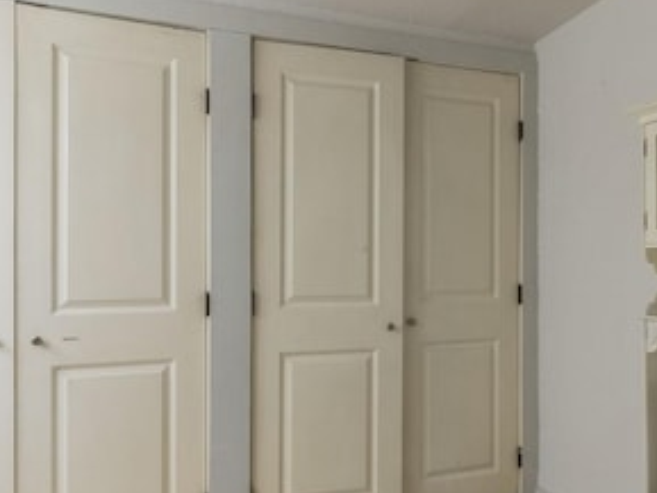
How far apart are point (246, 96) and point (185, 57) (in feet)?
0.82

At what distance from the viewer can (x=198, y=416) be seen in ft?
8.21

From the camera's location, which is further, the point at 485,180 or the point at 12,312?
the point at 485,180

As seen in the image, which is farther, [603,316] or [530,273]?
[530,273]

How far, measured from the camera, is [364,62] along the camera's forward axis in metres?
2.75

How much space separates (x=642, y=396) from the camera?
219 cm

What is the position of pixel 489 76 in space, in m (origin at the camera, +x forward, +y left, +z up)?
(2.94, -0.73, 0.75)

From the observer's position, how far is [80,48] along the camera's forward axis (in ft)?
8.12

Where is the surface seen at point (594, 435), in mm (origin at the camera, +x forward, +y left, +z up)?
(2492, -1081, -764)

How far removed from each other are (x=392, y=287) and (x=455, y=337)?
0.39 meters

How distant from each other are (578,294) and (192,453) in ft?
5.42

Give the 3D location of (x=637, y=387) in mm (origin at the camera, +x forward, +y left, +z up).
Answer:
(2260, -1141, -518)

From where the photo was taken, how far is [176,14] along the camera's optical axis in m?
2.56

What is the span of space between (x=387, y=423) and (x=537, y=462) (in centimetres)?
78

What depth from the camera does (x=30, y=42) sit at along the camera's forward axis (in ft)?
7.95

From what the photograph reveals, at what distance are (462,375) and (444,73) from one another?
1.32 metres

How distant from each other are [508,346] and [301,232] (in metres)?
1.07

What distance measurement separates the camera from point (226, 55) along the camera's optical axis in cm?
259

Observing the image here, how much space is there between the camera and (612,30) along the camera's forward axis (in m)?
2.49

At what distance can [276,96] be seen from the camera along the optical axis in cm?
265
